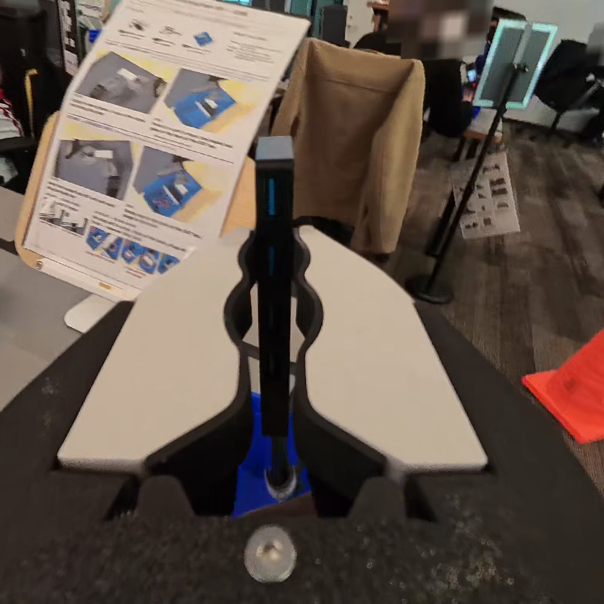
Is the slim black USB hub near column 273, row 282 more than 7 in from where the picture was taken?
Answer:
no
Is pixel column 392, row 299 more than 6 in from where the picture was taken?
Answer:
no
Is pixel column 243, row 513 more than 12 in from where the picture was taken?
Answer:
yes
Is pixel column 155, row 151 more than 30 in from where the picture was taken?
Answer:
no
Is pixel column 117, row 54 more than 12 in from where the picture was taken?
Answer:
yes
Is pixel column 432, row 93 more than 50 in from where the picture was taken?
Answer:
yes
